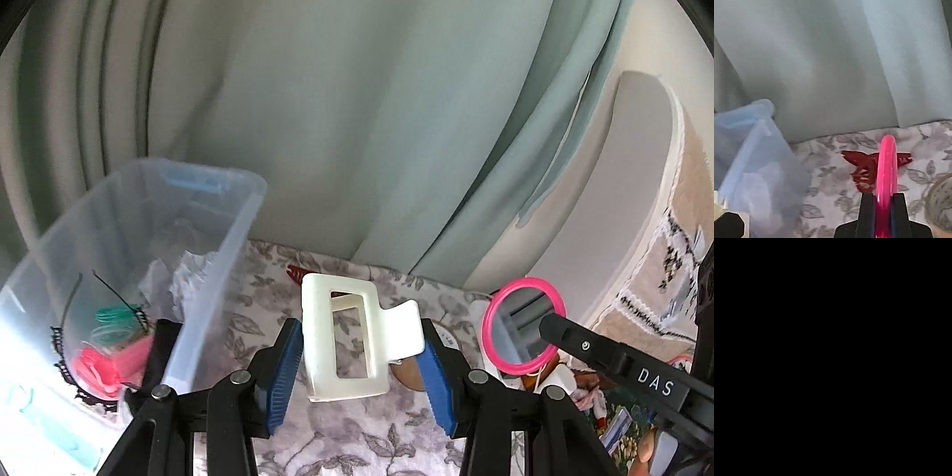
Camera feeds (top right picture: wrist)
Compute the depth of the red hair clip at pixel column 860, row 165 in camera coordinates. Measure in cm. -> 41.7
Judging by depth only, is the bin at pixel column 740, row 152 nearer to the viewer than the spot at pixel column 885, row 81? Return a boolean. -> true
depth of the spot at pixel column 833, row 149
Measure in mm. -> 516
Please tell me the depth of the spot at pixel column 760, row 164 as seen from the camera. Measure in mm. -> 373
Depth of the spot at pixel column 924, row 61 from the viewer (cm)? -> 33.3
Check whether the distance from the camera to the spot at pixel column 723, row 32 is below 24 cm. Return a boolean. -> false
